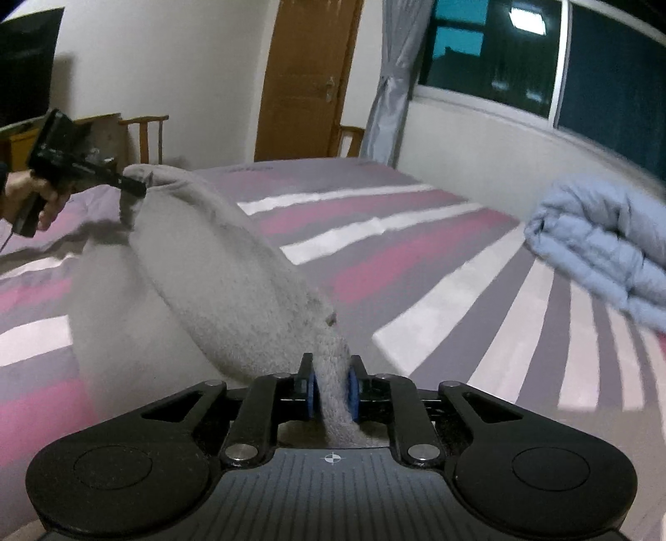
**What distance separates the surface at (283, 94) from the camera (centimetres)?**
189.5 cm

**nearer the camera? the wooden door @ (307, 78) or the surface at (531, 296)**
the surface at (531, 296)

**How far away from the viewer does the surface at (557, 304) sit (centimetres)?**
41.1 cm

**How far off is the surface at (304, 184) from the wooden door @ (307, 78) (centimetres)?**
154.3 cm

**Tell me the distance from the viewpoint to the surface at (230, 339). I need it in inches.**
6.4 in

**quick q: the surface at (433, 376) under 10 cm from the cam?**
no

